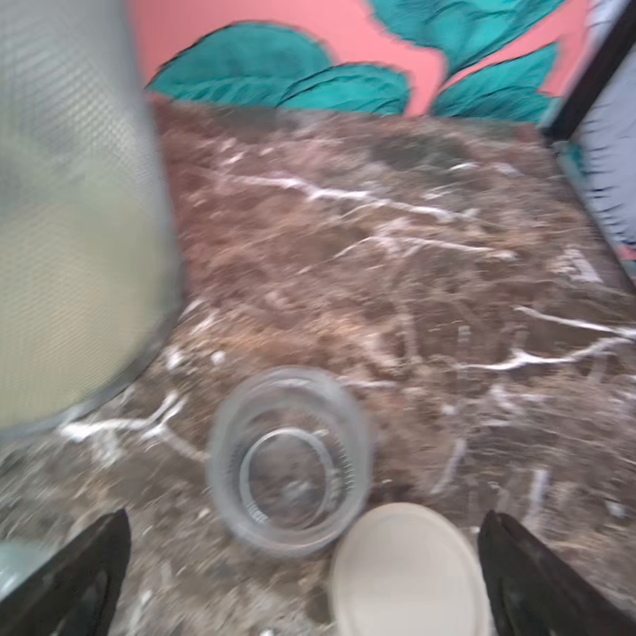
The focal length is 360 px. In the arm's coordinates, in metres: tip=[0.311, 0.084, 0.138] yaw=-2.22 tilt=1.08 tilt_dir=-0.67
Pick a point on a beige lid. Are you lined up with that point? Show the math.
Beige lid: pixel (408, 572)
Going straight down, the gripper lands at: (291, 565)
Gap right in the image: about 0.060 m
Gap up in the image: about -0.003 m
Image right, in the arm's axes = (cos(yaw), sin(yaw)) = (cos(-2.22), sin(-2.22)) = (-0.605, -0.797)
Image up, in the arm's axes = (-sin(yaw), cos(yaw)) = (0.797, -0.605)
Move = gap right * image right + gap up * image up = 0.060 * (-0.605, -0.797) + (-0.003) * (0.797, -0.605) = (-0.039, -0.046) m
New position = tip + move = (0.311, 0.084) + (-0.039, -0.046) = (0.272, 0.038) m
Distance to move = sqrt((-0.039)^2 + (-0.046)^2) = 0.060 m
Lined up (within 0.02 m)? 0.060 >= 0.02, so no
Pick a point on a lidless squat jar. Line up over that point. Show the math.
Lidless squat jar: pixel (287, 462)
Going straight down, the gripper lands at: (291, 565)
Gap right in the image: about -0.004 m
Gap up in the image: about 0.051 m
Image right, in the arm's axes = (cos(yaw), sin(yaw)) = (cos(-2.22), sin(-2.22)) = (-0.605, -0.797)
Image up, in the arm's axes = (-sin(yaw), cos(yaw)) = (0.797, -0.605)
Move = gap right * image right + gap up * image up = -0.004 * (-0.605, -0.797) + 0.051 * (0.797, -0.605) = (0.043, -0.028) m
New position = tip + move = (0.311, 0.084) + (0.043, -0.028) = (0.354, 0.056) m
Distance to move = sqrt(0.043^2 + (-0.028)^2) = 0.051 m
Lined up already (within 0.02 m)? 0.051 >= 0.02, so no
